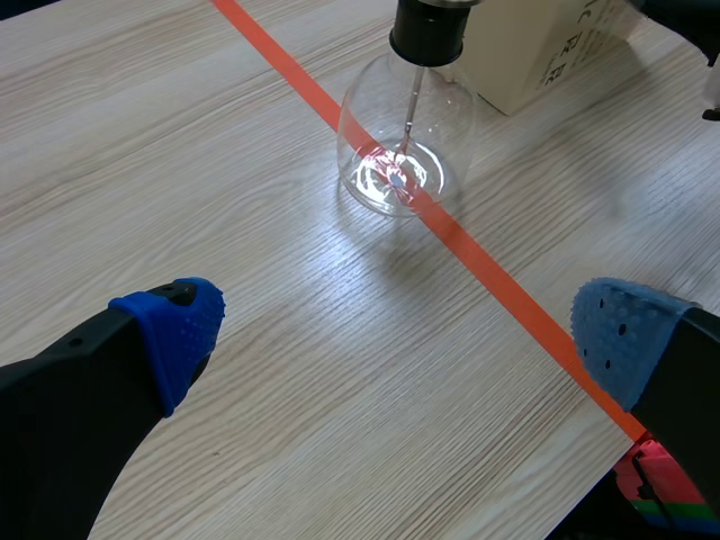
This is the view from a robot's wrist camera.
Question: Along the viewing direction, how far away is point column 467, row 110?
Answer: 10.6 in

Question: For the log: distance between point column 272, row 153 and point column 649, row 71?
Answer: 13.9 in

Question: Camera distance of point column 681, row 414?
Answer: 3.2 in

